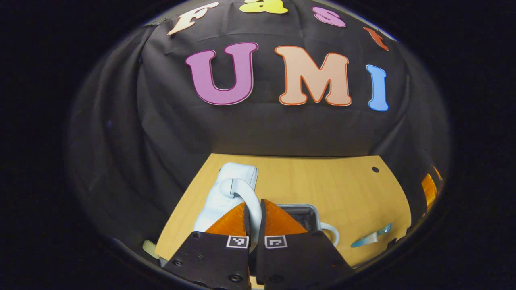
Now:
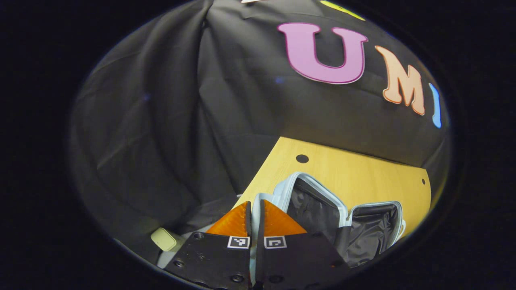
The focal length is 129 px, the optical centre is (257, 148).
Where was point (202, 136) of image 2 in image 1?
[152, 161]
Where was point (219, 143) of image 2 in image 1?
[166, 165]
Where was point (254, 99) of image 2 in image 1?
[181, 126]
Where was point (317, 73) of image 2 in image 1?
[216, 98]
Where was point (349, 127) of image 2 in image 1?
[260, 136]
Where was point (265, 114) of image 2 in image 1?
[192, 137]
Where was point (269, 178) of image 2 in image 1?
[196, 189]
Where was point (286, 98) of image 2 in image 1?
[202, 123]
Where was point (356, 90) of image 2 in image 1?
[253, 104]
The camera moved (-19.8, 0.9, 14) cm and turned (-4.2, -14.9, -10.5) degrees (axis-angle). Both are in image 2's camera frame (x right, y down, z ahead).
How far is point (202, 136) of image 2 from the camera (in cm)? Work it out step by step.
Match in image 1: (152, 161)
Lens distortion: too large to triangulate
Estimated depth ≈ 61.0 cm
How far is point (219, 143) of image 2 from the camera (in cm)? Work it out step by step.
Match in image 1: (166, 165)
Lens distortion: too large to triangulate
Estimated depth ≈ 68.9 cm
